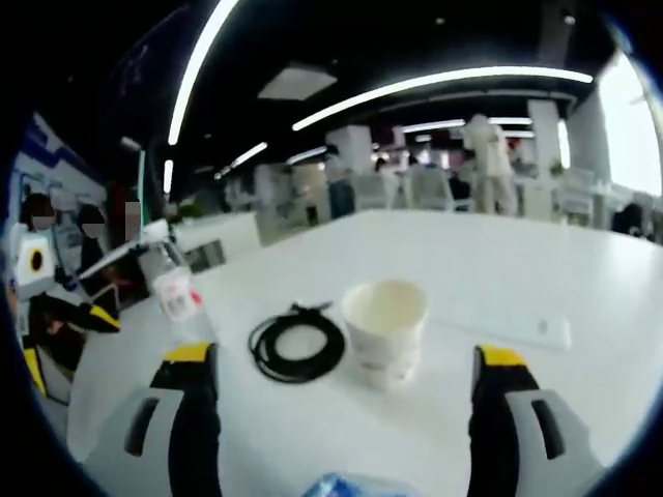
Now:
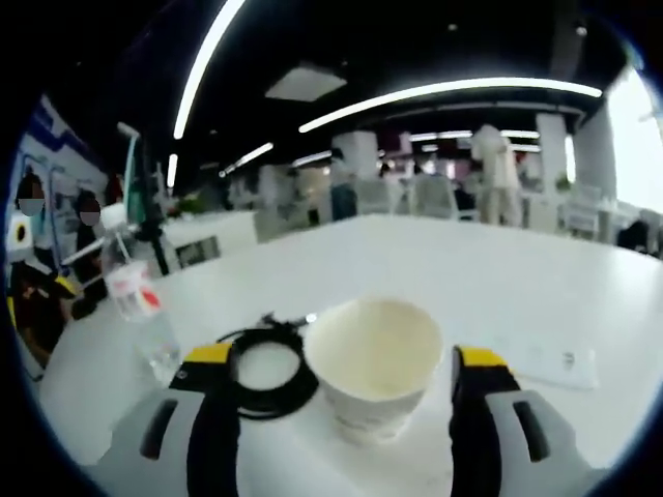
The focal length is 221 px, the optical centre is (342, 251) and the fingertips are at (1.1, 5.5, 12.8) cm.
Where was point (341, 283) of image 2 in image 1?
[350, 275]
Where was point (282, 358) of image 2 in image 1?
[311, 335]
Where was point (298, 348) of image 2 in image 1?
[324, 326]
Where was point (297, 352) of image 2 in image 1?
[324, 329]
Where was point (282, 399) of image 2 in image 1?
[314, 366]
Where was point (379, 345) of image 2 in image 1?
[388, 314]
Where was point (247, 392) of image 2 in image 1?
[285, 363]
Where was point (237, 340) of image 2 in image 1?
[271, 325]
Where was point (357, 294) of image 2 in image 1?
[367, 281]
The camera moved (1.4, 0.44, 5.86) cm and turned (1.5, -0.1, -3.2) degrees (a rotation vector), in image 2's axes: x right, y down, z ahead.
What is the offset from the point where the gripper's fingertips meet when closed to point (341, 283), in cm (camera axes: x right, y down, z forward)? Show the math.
Same point in image 1: (350, 275)
Lens distortion: small
With the camera's turn undone = (350, 275) rotated by (-1.5, 0.1, 3.2) degrees = (349, 281)
Shift in x = 349 - 341 = 8 px, too small to triangulate
Depth by eye ≈ 33.8 cm
Right of the camera = (x - centre x) · depth / focal length = (341 - 342) · 33.8 / 221 = -0.2 cm
Down from the camera = (y - centre y) · depth / focal length = (283 - 251) · 33.8 / 221 = 4.9 cm
From the fingertips = (right, down, depth) - fingertips = (-0.2, 4.9, 33.8) - (1.1, 5.5, 12.8) = (-1.3, -0.6, 21.0) cm
Between the fingers? no
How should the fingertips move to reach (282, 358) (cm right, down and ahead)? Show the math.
Same point in image 1: (311, 335)
Lens distortion: too large to triangulate
Depth by eye ≈ 18.7 cm
Right of the camera ≈ -5.8 cm
Down from the camera ≈ 10.3 cm
From the fingertips = (right, down, depth) - fingertips = (-5.8, 10.3, 18.7) - (1.1, 5.5, 12.8) = (-6.9, 4.8, 5.9) cm
Between the fingers? no
